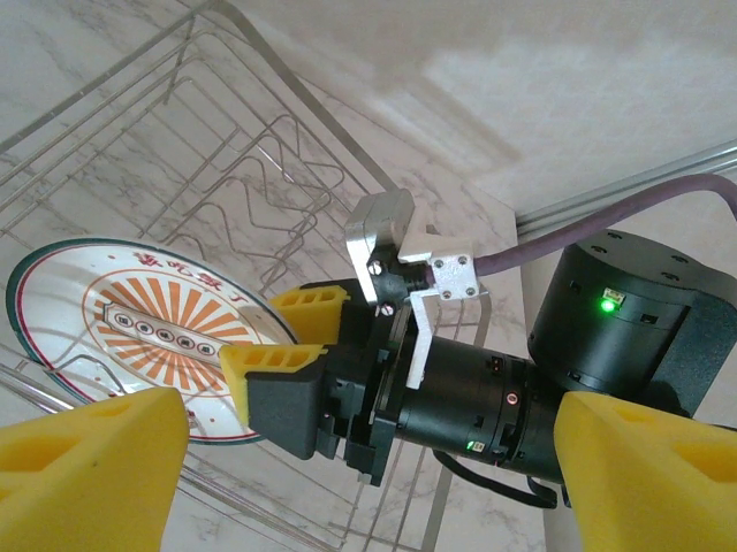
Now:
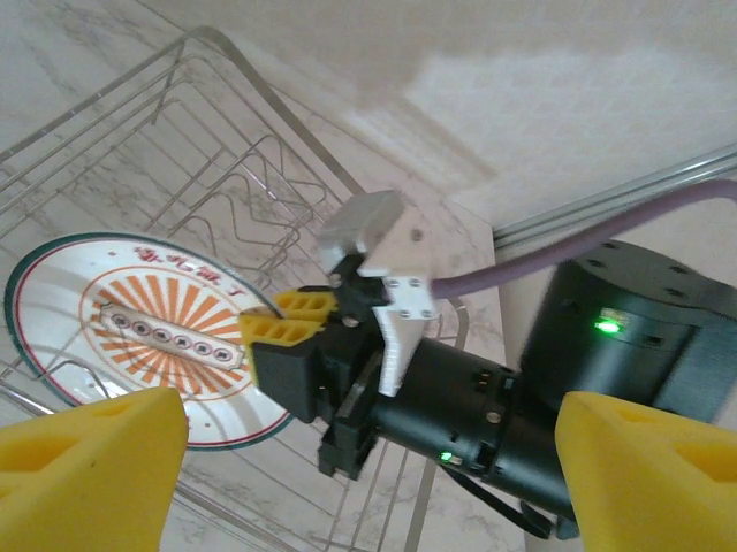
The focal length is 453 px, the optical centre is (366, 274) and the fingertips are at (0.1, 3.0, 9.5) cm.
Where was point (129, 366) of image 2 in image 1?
[135, 361]
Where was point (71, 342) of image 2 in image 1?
[76, 339]
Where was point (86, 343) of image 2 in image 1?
[91, 339]
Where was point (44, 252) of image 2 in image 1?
[42, 255]
